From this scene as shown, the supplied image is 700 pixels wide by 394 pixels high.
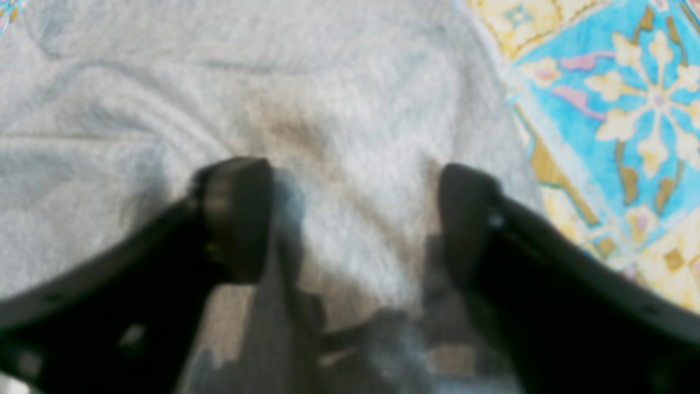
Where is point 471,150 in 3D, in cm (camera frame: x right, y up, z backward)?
(5.0, 1.9, -12.5)

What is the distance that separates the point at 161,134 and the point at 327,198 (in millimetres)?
72

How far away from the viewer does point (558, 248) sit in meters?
0.065

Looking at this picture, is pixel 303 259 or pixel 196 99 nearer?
pixel 303 259

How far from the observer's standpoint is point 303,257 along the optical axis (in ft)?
0.354

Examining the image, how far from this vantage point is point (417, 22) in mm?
136

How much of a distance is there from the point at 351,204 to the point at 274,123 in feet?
0.167

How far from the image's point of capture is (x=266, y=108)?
0.135 metres

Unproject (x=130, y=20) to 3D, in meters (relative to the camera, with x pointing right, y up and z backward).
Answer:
(-0.112, 0.090, -0.151)

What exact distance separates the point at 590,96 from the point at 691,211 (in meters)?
0.059

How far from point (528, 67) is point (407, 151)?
0.210ft

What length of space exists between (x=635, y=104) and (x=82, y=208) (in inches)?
9.07

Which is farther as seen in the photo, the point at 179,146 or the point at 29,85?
the point at 29,85

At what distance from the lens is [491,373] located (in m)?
0.104

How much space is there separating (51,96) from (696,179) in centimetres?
28.4

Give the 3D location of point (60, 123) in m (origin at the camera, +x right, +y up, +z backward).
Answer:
(-0.125, 0.032, -0.127)

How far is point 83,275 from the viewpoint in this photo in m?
0.057

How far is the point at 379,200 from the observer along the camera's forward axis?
0.124 meters

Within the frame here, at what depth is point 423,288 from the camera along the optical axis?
0.111 meters

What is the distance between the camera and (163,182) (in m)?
0.119
